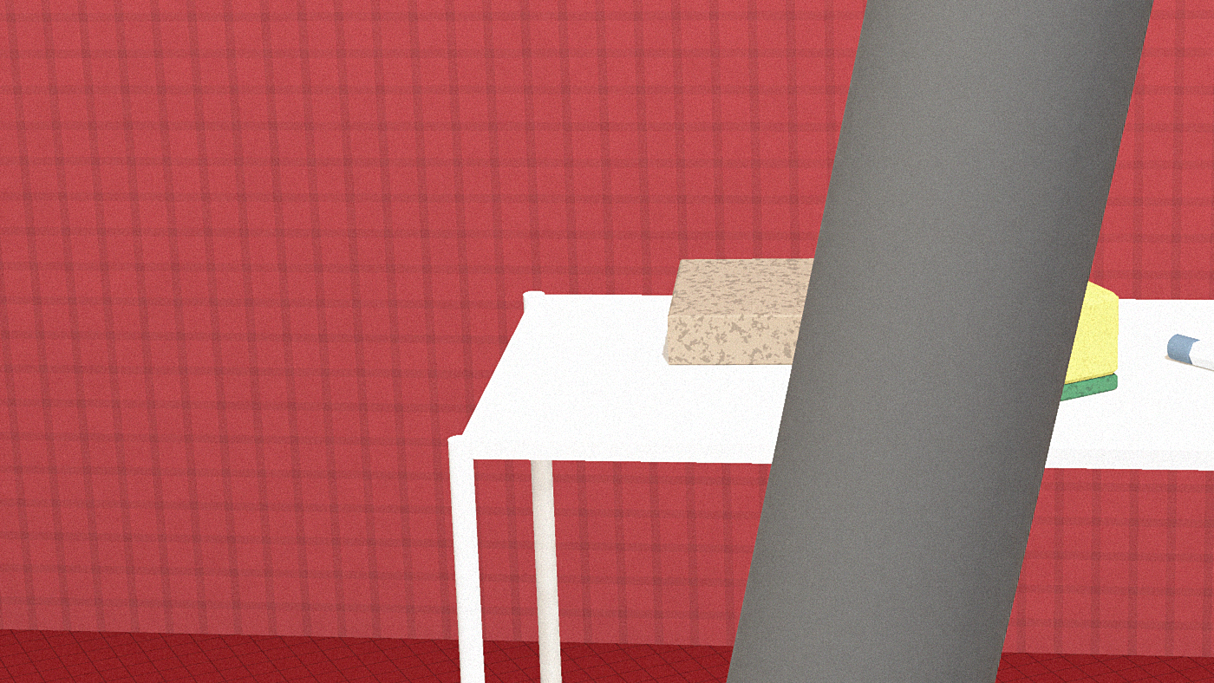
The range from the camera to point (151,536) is 11.6 feet.
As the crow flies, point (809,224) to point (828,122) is 0.3 feet.
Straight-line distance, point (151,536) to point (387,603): 0.8 feet.
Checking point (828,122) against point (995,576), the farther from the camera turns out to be point (828,122).
